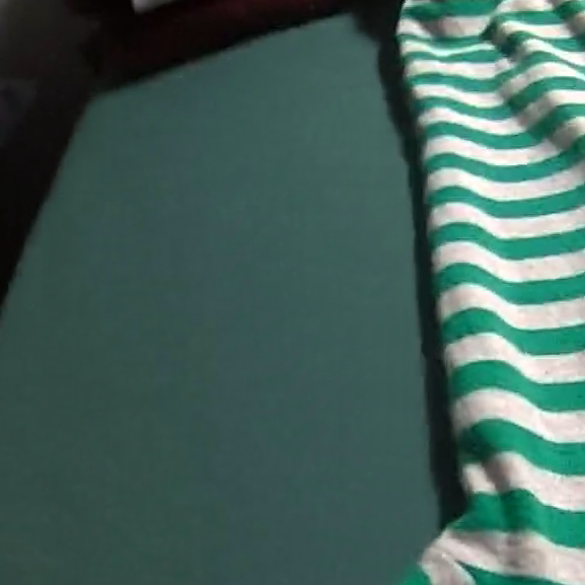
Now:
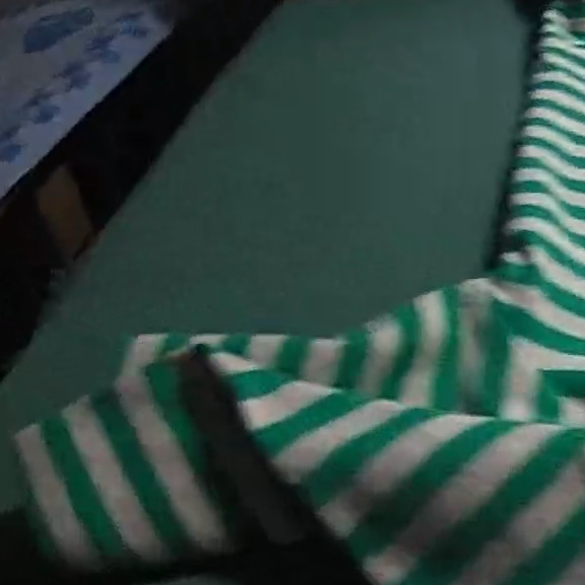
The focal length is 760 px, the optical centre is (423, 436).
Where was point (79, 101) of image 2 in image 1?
out of view
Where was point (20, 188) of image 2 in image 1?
out of view
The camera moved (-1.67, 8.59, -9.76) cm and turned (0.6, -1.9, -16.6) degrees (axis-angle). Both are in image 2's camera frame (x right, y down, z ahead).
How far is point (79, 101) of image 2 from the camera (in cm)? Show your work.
Same point in image 1: out of view, so can't triangulate
Depth ≈ 46.1 cm
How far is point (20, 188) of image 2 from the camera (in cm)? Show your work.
Same point in image 1: out of view, so can't triangulate
Depth ≈ 42.0 cm
